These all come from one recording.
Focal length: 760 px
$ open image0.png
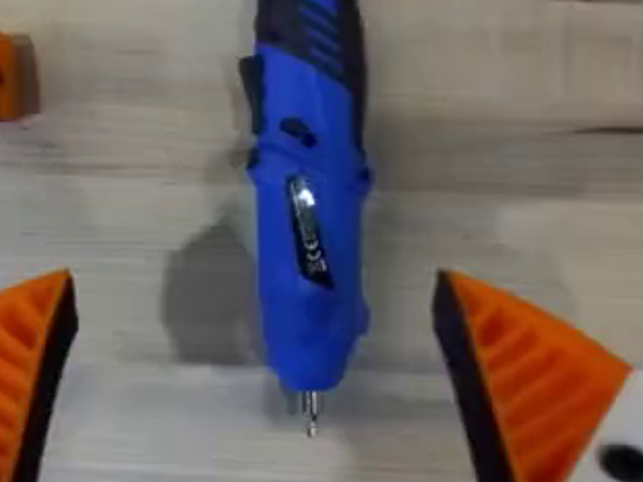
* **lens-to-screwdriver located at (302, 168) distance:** 0.322 meters.
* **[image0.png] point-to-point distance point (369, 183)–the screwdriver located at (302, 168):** 0.034 meters.
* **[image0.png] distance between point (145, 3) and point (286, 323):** 0.165 meters.
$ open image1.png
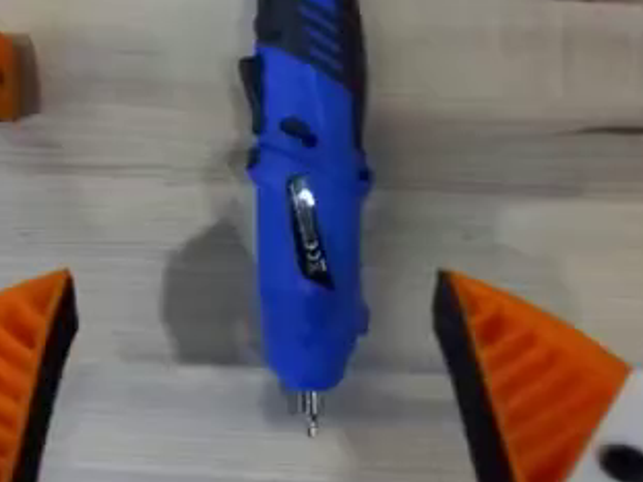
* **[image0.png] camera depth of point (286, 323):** 0.327 meters.
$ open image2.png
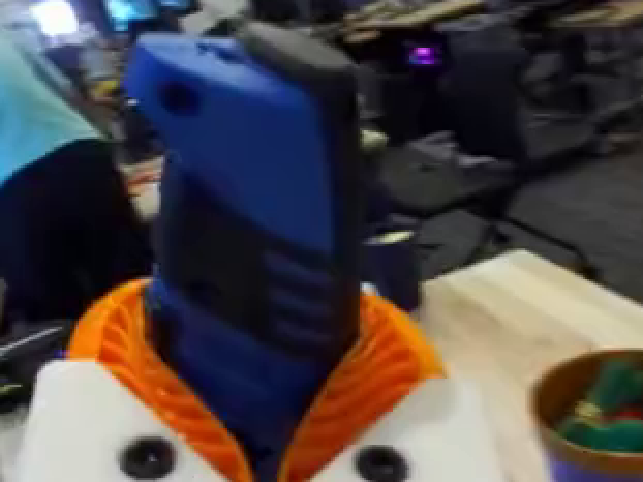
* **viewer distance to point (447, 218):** 3.618 meters.
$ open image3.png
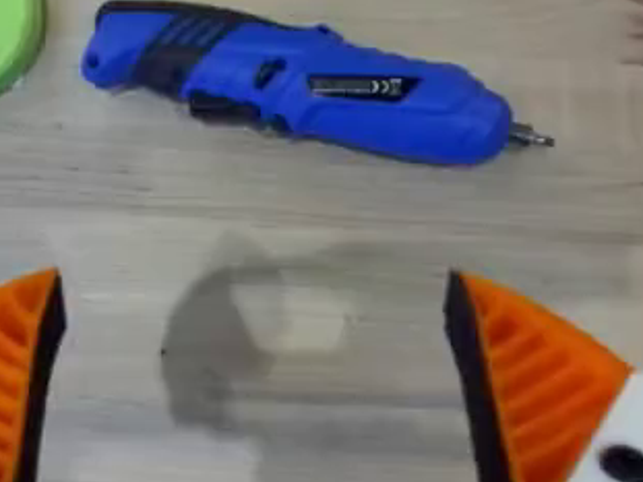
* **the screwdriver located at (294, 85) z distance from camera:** 0.346 meters.
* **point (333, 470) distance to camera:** 0.378 meters.
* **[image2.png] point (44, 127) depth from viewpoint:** 1.784 meters.
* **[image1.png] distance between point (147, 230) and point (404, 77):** 0.142 meters.
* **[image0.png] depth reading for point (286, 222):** 0.323 meters.
